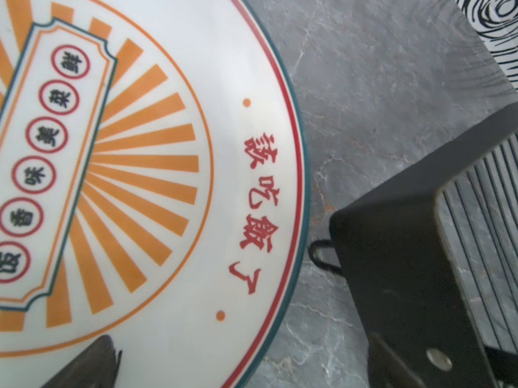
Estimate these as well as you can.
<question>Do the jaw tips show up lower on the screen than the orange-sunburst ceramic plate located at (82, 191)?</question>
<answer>yes</answer>
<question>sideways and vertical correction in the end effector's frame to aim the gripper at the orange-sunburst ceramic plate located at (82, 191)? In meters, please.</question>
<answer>0.065 m to the left, then 0.038 m up</answer>
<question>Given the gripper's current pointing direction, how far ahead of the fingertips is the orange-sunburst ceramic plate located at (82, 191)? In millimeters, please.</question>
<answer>approx. 39 mm</answer>
